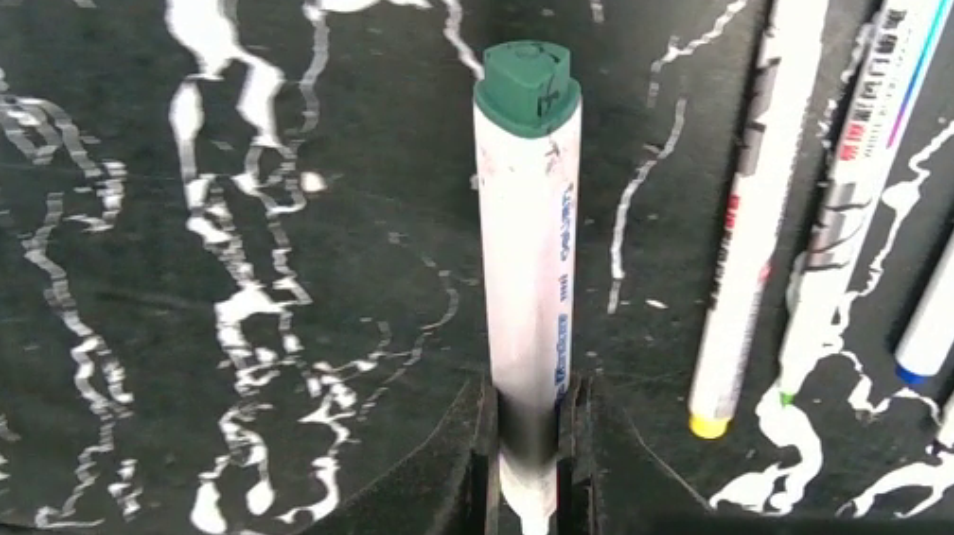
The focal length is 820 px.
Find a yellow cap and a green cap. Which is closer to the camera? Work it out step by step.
Yellow cap: at (708, 426), depth ~ 20.3 cm
Green cap: at (530, 93), depth ~ 9.5 cm
Compare the depths: 9.5 < 20.3
Answer: green cap
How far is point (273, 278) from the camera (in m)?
0.187
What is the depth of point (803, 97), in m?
0.150
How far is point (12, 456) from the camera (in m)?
0.228
